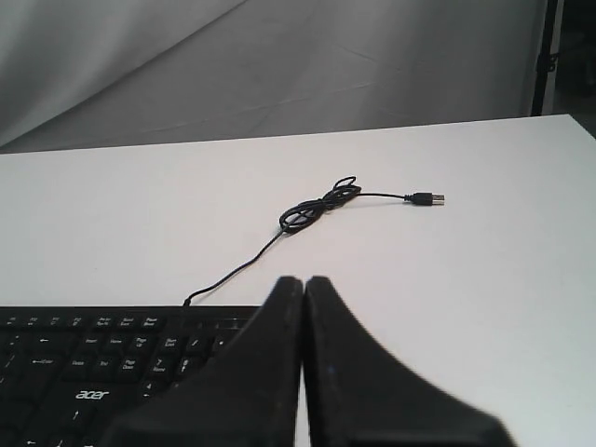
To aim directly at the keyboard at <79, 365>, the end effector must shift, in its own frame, down.
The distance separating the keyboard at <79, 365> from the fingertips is 0.270 m.
